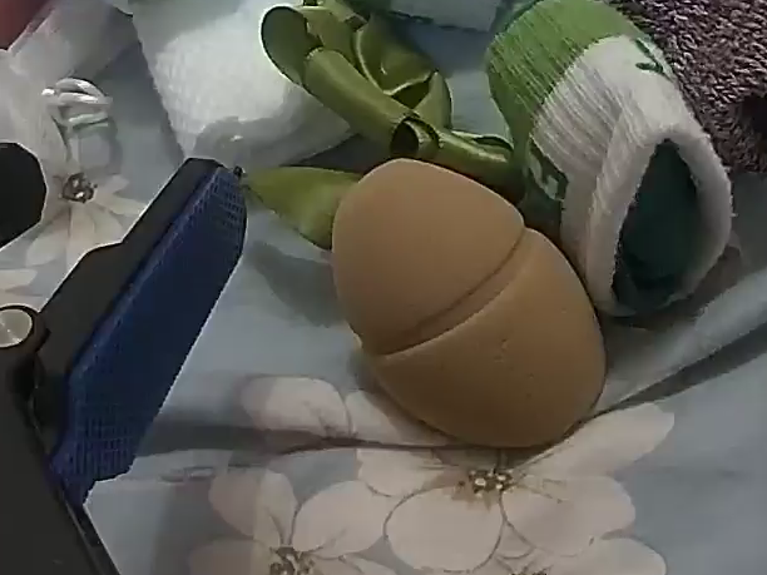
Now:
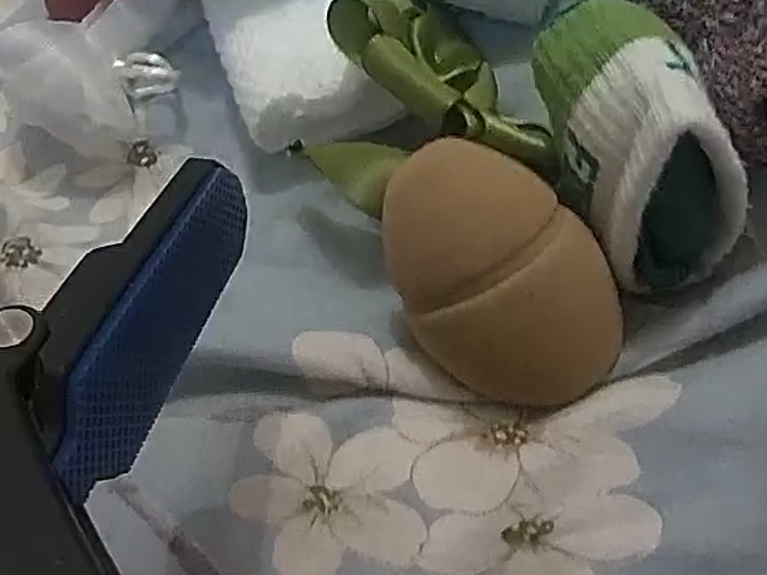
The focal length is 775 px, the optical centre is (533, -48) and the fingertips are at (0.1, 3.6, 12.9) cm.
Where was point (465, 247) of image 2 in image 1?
[427, 278]
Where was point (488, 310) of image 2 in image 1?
[456, 346]
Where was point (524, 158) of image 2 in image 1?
[484, 176]
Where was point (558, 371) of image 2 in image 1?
[537, 408]
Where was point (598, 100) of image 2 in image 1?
[563, 109]
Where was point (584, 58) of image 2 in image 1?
[544, 62]
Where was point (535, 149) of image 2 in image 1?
[496, 166]
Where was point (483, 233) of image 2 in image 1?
[446, 261]
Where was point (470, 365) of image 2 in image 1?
[440, 407]
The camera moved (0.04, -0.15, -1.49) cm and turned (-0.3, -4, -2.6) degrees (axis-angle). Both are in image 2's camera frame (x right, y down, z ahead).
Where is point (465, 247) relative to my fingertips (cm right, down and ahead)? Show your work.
Match in image 1: (427, 278)
Lens distortion: too large to triangulate
Depth by eye: about 13.0 cm
Right of the camera: about -1.2 cm
Down from the camera: about 5.2 cm
Offset = (right, down, depth) - fingertips = (-1.2, 5.2, 13.0) - (0.1, 3.6, 12.9) = (-1.3, 1.6, 0.1) cm
If I closed now, would that point be between the fingertips? maybe
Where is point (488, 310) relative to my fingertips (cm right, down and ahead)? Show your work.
Match in image 1: (456, 346)
Lens distortion: too large to triangulate
Depth by eye: about 12.5 cm
Right of the camera: about -0.8 cm
Down from the camera: about 6.3 cm
Offset = (right, down, depth) - fingertips = (-0.8, 6.3, 12.5) - (0.1, 3.6, 12.9) = (-0.9, 2.7, -0.4) cm
If I closed now, would that point be between the fingertips? no
